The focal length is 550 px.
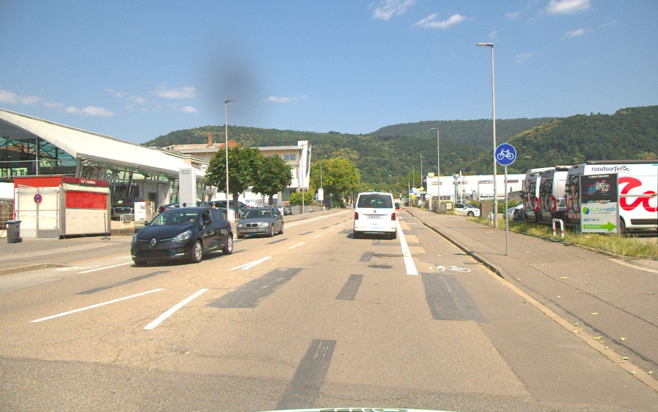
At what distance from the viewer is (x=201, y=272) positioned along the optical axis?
12477 millimetres

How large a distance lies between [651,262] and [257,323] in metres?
9.53

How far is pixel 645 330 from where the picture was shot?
6.82 meters

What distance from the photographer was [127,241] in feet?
83.1

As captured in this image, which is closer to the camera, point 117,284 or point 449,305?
point 449,305

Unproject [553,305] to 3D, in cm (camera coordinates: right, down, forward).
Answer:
(349, 156, 882)

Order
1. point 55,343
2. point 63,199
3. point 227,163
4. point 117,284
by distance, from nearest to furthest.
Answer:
point 55,343
point 117,284
point 63,199
point 227,163

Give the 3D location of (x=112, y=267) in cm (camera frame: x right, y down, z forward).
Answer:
(-597, 166, 1487)

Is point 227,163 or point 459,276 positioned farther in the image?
point 227,163

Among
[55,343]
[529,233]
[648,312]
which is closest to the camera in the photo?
[55,343]

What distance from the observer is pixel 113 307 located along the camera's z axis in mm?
8212

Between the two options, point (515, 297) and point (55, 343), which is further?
point (515, 297)

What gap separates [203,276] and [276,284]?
1.91m

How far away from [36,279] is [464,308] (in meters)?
9.73

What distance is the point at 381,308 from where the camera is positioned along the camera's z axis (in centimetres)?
846

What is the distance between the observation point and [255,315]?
7.74 meters

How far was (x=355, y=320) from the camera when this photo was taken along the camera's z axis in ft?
24.7

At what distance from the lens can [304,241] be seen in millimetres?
22165

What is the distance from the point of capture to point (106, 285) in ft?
35.4

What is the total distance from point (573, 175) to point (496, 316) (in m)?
13.8

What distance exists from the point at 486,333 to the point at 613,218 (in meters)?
11.9

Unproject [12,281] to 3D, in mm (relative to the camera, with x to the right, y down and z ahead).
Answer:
(-7337, 1699, 12616)

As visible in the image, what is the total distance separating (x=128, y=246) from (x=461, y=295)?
662 inches
